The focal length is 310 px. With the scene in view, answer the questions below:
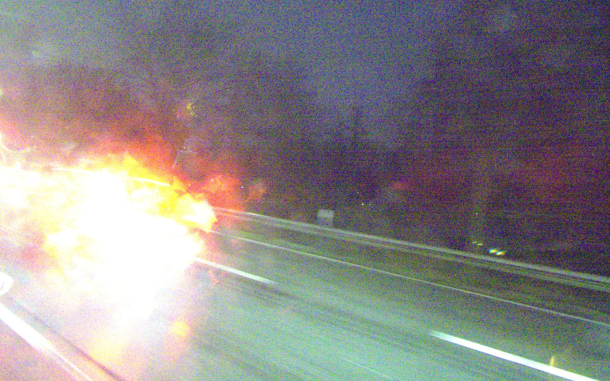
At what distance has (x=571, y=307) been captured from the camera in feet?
22.1

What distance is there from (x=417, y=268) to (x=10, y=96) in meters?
49.5

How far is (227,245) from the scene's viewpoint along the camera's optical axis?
9035 mm

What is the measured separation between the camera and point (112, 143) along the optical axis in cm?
2555

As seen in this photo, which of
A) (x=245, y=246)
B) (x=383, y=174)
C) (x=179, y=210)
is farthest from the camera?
(x=383, y=174)

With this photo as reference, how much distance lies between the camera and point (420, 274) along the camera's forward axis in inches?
322

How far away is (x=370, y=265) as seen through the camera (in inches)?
343

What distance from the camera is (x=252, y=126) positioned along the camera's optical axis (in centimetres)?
1607

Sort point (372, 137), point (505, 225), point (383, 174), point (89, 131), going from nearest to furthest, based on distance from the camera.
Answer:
point (505, 225) → point (372, 137) → point (89, 131) → point (383, 174)

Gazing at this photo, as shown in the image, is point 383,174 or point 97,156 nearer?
point 97,156

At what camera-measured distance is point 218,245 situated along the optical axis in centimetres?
876

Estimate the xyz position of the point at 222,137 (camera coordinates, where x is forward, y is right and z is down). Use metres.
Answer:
(19.87, -5.32, -3.77)

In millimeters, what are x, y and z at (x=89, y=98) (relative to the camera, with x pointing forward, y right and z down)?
(31763, -21947, -9761)

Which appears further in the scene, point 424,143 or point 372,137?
point 372,137

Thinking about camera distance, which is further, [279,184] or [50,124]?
[50,124]

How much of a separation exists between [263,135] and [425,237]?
30.7 ft

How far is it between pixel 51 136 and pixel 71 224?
1354 inches

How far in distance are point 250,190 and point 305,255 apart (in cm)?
795

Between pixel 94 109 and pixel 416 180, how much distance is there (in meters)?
40.7

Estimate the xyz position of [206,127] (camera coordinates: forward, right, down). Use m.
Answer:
(19.68, -6.28, -4.30)

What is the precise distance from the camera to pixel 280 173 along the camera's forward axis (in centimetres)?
1719

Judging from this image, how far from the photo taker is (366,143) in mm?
46094

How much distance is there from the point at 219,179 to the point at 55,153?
66.1ft
